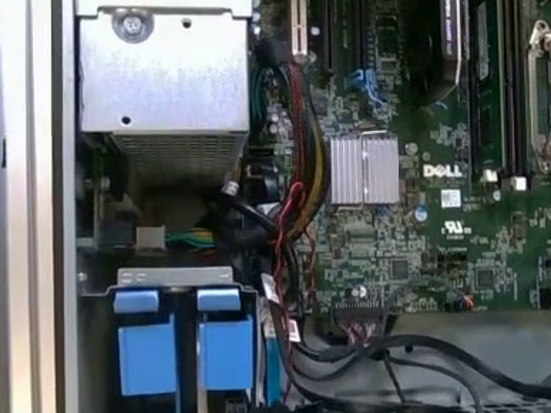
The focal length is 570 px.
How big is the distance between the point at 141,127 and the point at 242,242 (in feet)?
0.353

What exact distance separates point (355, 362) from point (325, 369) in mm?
20

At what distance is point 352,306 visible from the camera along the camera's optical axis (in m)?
0.357

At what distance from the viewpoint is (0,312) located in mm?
344

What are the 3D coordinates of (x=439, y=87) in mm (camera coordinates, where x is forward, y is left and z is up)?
(324, -90, 65)

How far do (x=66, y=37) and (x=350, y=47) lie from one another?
21.6 centimetres

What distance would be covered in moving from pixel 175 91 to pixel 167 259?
93mm

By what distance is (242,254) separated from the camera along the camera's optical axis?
11.78 inches

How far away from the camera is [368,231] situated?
36.5 centimetres

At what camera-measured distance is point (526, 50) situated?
39.2 cm

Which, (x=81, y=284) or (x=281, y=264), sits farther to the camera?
(x=281, y=264)

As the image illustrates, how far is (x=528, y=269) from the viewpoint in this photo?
0.383 metres

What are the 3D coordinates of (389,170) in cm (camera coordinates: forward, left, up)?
(36.6, -7.2, 2.2)

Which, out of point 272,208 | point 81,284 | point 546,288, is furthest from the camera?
point 546,288

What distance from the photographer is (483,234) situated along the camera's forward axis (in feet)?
1.243

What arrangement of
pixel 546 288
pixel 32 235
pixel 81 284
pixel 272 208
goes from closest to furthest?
1. pixel 81 284
2. pixel 272 208
3. pixel 32 235
4. pixel 546 288

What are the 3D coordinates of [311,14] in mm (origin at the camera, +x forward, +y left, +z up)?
(372, -22, 121)

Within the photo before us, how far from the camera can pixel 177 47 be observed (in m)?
0.213

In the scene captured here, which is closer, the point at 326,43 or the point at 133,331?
the point at 133,331

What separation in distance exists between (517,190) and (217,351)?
10.22 inches

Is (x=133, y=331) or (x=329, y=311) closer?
(x=133, y=331)

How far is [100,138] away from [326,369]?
0.221 meters

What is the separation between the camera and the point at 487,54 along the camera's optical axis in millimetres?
368
